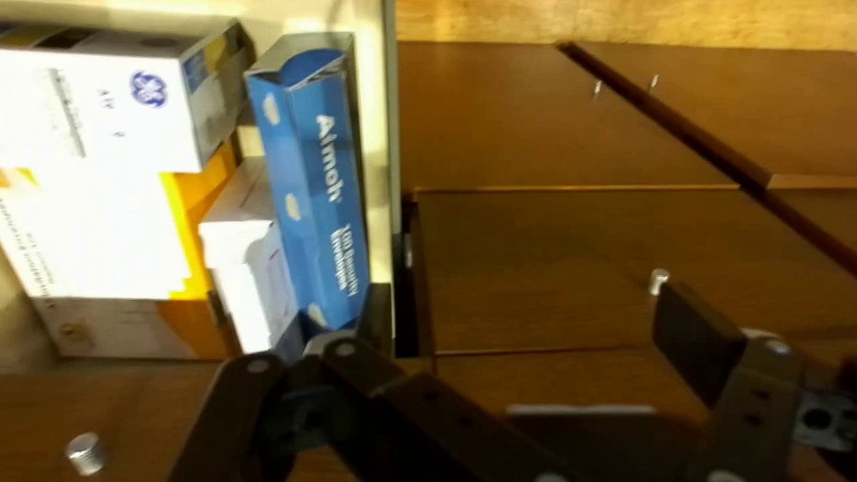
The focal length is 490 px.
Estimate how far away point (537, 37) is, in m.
1.150
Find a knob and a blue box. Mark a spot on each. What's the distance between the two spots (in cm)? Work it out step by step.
Knob: at (84, 455), depth ≈ 23.4 cm
Blue box: at (315, 181), depth ≈ 28.9 cm
Offset in the image plane ≈ 16.8 cm
Depth offset = 28.9 − 23.4 = 5.5 cm
Distance = √(offset in the image plane² + depth offset²) = √(16.8² + 5.5²) = 17.7 cm
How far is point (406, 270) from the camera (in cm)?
40.7
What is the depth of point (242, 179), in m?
0.371
